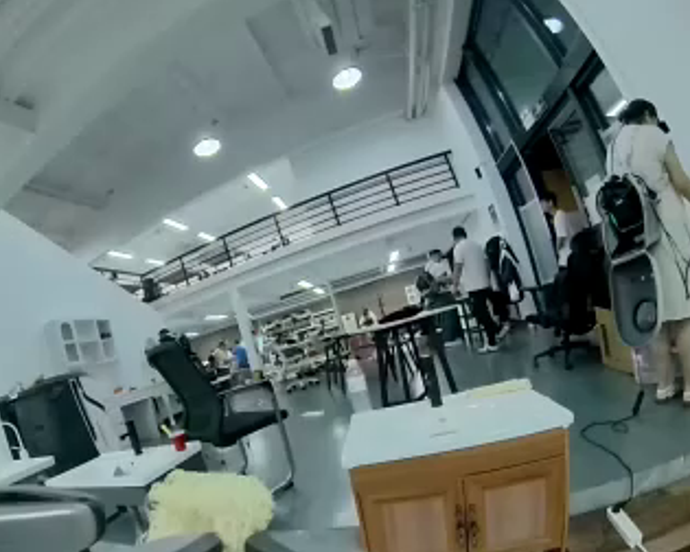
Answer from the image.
(1) Work out how far point (25, 520) is from the camera's viewpoint.
Solution: Looks like 0.07 m.
(2) Point (108, 366) is how far from point (108, 371)?
Solution: Straight line: 0.07 m.
(3) What depth would a depth sensor at the camera report for point (16, 187)?
Solution: Approximately 1.56 m.
(4) How far into the scene is point (305, 325), counting from the camera?
Solution: Maybe 6.28 m.
(5) Point (108, 366) — depth?
Solution: About 3.62 m from the camera.
